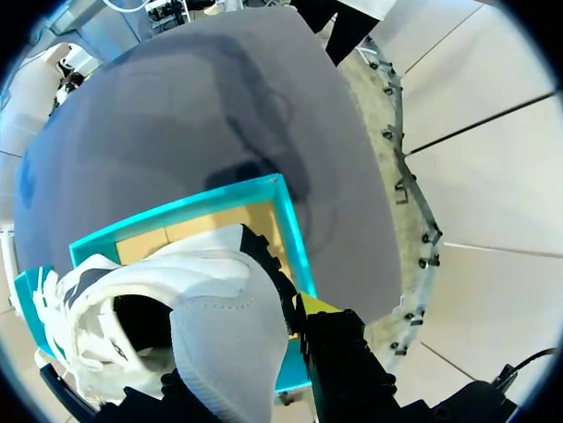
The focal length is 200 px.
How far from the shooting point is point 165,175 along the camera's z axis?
334 millimetres

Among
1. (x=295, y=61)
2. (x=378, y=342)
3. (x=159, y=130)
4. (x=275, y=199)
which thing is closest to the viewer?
(x=275, y=199)

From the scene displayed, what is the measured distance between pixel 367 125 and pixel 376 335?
1557 mm

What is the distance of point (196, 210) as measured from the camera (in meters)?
0.268

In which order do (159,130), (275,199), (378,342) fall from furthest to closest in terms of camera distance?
(378,342) → (159,130) → (275,199)

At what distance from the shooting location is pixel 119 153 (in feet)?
1.058

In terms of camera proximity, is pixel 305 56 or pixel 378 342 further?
pixel 378 342

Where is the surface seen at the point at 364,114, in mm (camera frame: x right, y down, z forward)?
(602, -708, 1203)

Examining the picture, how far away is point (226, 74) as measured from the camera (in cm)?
35.7

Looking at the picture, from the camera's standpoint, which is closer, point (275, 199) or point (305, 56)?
point (275, 199)

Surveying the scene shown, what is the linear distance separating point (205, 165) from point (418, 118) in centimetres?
131.3

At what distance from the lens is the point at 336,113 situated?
1.234 feet

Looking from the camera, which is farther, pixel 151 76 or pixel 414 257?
pixel 414 257

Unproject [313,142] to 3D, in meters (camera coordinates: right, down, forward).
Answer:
(0.064, -0.137, 0.366)

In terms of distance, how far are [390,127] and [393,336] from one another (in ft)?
5.347

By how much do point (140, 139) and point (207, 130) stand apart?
0.165 metres

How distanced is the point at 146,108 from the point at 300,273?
0.480m

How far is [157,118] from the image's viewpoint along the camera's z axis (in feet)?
1.102

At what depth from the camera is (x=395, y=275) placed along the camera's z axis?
0.372 metres

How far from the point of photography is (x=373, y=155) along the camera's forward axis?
380mm

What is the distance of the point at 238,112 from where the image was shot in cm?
35.4

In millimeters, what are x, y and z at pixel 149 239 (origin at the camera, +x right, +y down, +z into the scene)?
(-259, 52, 318)

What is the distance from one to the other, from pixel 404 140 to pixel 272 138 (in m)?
1.203
